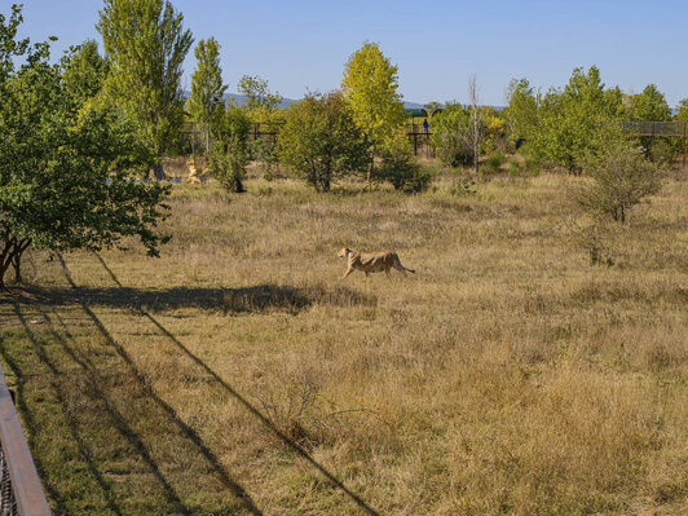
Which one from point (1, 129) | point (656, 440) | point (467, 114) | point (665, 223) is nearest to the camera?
point (656, 440)

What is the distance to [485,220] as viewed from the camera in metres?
24.1

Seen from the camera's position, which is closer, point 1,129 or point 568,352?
point 568,352

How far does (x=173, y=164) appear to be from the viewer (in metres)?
54.4

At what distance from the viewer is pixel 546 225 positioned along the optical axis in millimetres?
23012

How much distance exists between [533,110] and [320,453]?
54.1 meters

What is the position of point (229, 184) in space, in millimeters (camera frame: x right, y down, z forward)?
(-5070, -3267, 32096)

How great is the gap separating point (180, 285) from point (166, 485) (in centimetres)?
913

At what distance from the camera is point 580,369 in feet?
29.0

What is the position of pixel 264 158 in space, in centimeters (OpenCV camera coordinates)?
(-441, -553, 4015)

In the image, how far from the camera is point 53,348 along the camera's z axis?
9.55 m

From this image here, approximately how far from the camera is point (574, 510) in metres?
5.60

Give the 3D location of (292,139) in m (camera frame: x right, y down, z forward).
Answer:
(-2.31, -5.39, 32.77)

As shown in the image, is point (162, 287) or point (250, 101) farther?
point (250, 101)

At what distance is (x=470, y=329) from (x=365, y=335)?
1550 mm

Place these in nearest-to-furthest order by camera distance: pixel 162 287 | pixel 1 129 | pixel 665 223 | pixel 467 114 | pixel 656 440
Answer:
pixel 656 440, pixel 1 129, pixel 162 287, pixel 665 223, pixel 467 114

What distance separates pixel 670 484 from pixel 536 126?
150ft

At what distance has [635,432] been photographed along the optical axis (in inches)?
264

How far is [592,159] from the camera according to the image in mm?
23933

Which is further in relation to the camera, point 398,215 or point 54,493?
point 398,215

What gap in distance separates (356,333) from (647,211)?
18504mm

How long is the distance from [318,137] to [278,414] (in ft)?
84.8

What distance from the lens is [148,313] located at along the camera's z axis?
475 inches
